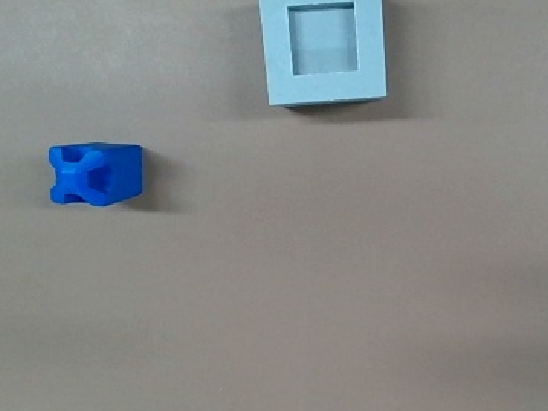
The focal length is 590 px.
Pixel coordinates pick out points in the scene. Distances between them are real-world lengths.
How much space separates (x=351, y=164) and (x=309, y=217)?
0.207 feet

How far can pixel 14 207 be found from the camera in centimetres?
58.9

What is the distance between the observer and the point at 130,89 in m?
0.558

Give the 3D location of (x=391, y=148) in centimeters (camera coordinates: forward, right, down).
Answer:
(53.0, 10.7, -5.1)

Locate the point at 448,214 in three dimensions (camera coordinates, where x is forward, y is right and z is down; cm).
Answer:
(53.0, 16.1, 0.8)

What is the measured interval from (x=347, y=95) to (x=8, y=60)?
31.7cm

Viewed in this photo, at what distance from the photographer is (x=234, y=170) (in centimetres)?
55.4

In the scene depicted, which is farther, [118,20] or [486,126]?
[118,20]

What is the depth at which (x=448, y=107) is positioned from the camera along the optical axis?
1.698 feet

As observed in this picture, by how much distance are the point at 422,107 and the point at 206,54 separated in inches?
7.70

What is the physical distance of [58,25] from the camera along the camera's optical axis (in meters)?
0.559

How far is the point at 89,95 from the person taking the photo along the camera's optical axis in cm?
56.4

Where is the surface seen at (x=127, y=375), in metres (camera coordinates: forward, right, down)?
(0.598, -0.145, 0.170)

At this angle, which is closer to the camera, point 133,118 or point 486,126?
point 486,126

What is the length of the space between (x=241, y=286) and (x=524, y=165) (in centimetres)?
28.5

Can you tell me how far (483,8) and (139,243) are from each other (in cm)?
37.6

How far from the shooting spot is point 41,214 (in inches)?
23.10

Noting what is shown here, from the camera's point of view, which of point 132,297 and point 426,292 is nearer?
point 426,292

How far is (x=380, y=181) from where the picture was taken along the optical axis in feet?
1.755

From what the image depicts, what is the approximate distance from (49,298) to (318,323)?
263mm

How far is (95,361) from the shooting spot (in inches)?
23.63
